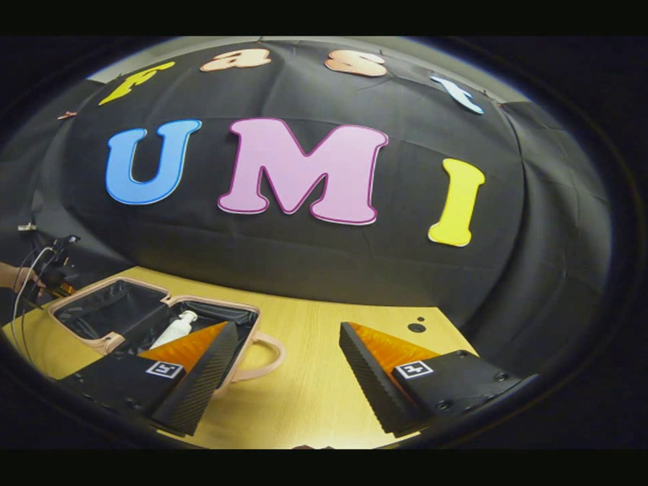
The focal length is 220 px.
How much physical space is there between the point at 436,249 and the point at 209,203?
2.092 feet

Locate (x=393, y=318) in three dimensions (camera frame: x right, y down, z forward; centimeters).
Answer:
(22.1, 25.5, 59.8)

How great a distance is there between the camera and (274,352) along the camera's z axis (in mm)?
386

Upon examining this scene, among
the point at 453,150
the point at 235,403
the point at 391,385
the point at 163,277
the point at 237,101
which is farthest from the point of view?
the point at 163,277

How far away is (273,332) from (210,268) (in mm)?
284

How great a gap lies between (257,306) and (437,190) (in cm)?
60.6

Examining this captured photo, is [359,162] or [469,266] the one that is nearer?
[359,162]

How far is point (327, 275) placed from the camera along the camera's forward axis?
0.586m

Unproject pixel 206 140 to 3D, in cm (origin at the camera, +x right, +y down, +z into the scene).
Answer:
(-28.3, -30.1, 42.9)

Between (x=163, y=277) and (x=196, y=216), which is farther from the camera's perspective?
(x=163, y=277)

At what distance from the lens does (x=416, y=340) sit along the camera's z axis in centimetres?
49.4

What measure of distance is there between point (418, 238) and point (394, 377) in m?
0.538

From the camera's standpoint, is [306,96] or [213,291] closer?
[306,96]

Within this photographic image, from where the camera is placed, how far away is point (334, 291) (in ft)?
2.013

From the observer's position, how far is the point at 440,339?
0.506 metres

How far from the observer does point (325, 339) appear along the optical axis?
46.4 centimetres

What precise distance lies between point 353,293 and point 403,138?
51.3 cm

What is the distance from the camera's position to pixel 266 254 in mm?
548

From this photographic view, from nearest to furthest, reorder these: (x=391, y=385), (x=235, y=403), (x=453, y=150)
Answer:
(x=391, y=385) → (x=235, y=403) → (x=453, y=150)

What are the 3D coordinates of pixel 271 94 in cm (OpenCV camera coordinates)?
(-11.3, -44.0, 42.2)

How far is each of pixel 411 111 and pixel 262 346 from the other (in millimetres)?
772

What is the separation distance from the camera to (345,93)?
438 millimetres

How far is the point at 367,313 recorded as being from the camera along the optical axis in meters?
0.611
